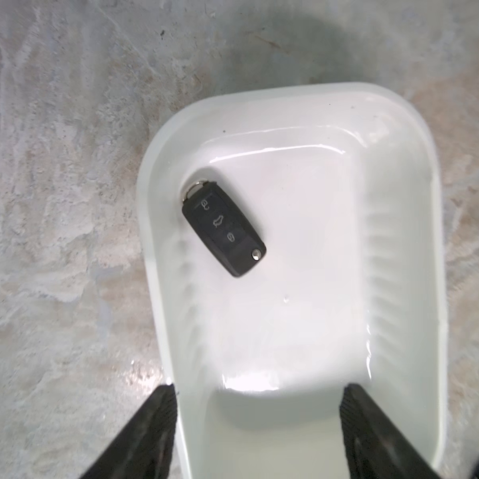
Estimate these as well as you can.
Input: Which direction and how far sideways to align the fingertips with the storage box seen at x=435, y=248? Give it in centimetres.
Output: 10.6 cm right.
Input: how far till the fingertips are even with the storage box seen at x=435, y=248
Give it in centimetres.
Output: Around 7.8 cm.
